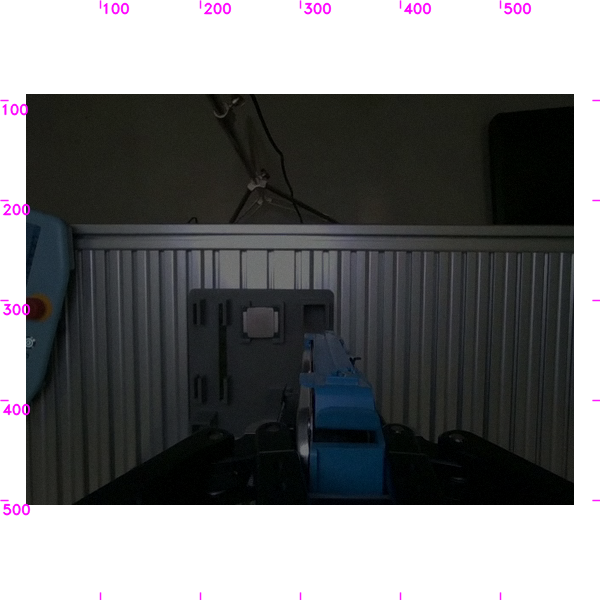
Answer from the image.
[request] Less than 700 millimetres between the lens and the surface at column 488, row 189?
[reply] no
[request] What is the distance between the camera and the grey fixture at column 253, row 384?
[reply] 486 millimetres or so.
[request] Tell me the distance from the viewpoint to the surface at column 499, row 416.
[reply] Somewhere near 494 millimetres.
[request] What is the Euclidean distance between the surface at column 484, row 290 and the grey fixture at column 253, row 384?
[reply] I get 360 millimetres.
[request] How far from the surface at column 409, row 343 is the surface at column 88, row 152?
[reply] 1407 millimetres
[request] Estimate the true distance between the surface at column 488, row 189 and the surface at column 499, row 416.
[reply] 1077 millimetres or so.
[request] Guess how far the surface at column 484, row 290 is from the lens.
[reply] The camera is 487 millimetres from the surface at column 484, row 290.
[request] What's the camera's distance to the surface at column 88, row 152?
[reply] Close to 1285 millimetres.
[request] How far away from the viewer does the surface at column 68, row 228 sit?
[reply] About 462 millimetres.
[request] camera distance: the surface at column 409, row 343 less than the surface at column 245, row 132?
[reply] yes
